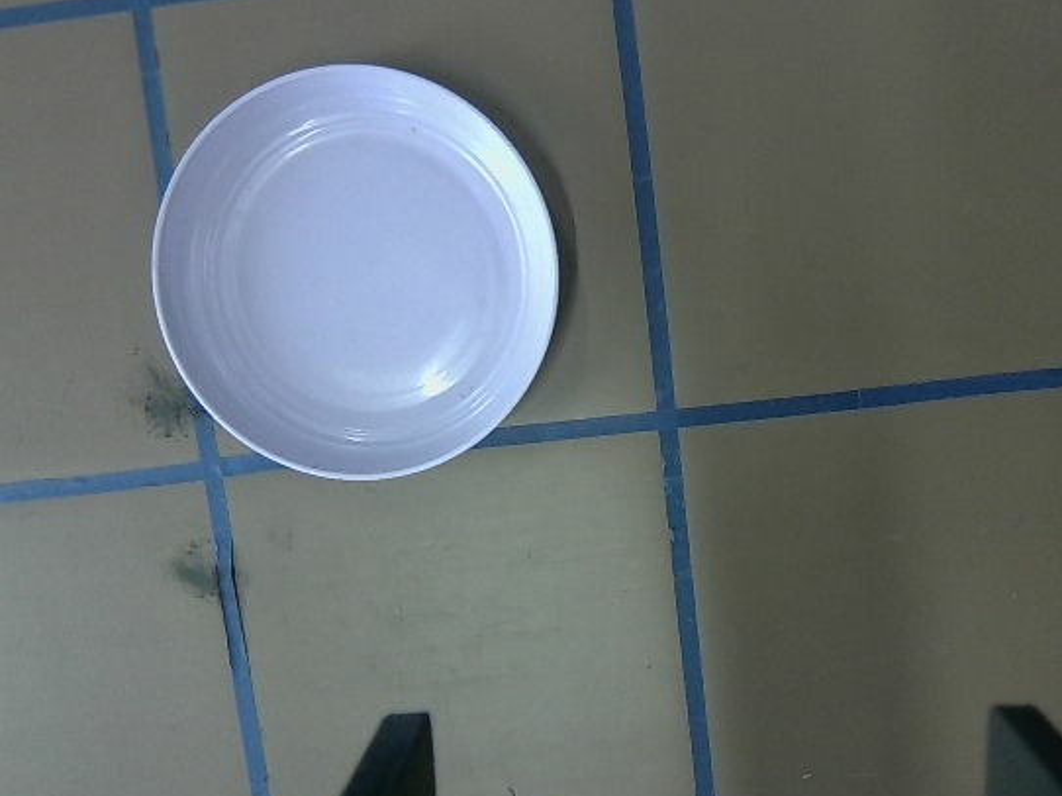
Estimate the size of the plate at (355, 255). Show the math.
True size ~ 20.0 cm
Opposite edges: (355, 65), (355, 477)
Size in pixels = 477 - 65 = 412 px
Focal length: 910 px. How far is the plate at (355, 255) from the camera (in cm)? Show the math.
Distance = focal length * true size / size in pixels = 910 * 20.0 / 412 = 44.2 cm
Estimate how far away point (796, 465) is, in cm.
46.7
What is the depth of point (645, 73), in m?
0.451
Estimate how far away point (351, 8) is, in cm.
45.3
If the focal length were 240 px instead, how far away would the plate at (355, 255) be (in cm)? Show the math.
Distance = focal length * true size / size in pixels = 240 * 20.0 / 412 = 11.7 cm
